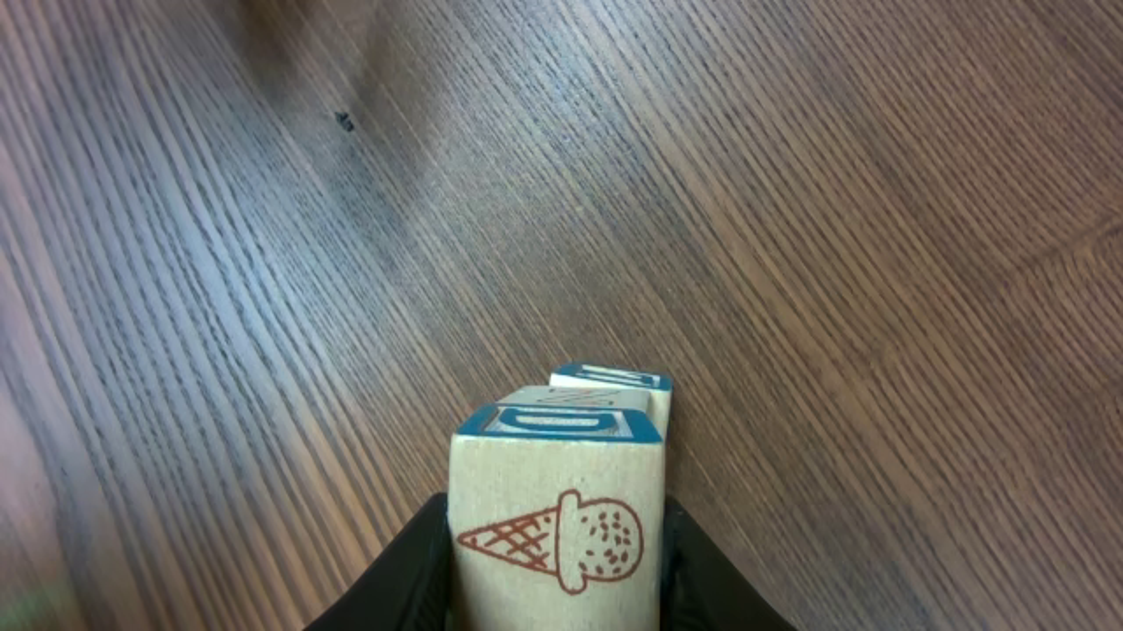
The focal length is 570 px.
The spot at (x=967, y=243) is 0 millimetres above the table.
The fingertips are 75 millimetres off the table.
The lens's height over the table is 167 millimetres.
